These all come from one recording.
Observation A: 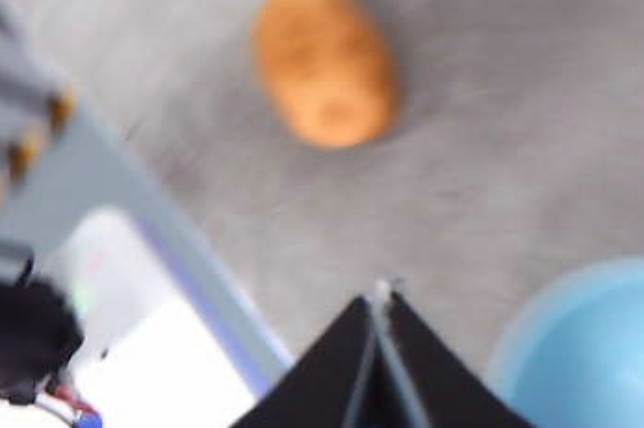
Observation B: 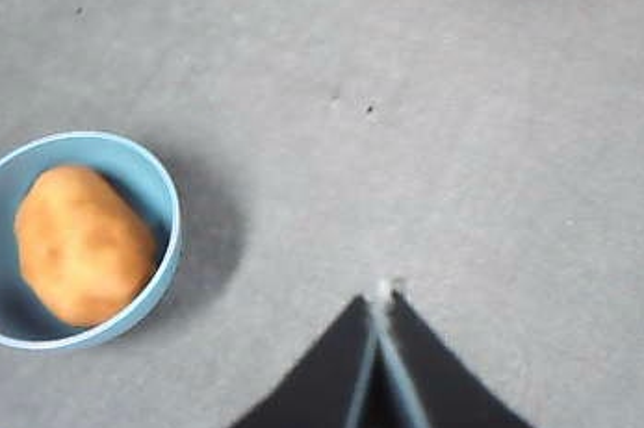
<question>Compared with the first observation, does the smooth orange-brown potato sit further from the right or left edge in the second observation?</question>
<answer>Right.</answer>
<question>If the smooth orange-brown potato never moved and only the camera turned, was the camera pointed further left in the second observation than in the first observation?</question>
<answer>No.</answer>
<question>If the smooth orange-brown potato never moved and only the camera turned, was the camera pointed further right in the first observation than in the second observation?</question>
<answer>No.</answer>
